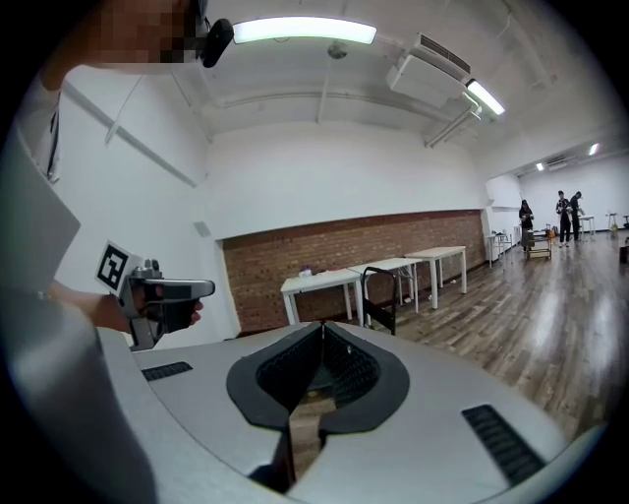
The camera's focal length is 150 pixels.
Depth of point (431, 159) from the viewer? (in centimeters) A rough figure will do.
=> Maybe 220 cm.
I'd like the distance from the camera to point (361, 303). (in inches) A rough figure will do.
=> Depth: 58 in.
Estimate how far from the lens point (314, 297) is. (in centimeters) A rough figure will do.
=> Close to 198 cm.
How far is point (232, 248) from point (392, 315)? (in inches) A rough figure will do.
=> Close to 78 in.
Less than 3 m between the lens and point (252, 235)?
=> yes
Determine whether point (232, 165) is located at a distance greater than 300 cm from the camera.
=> no
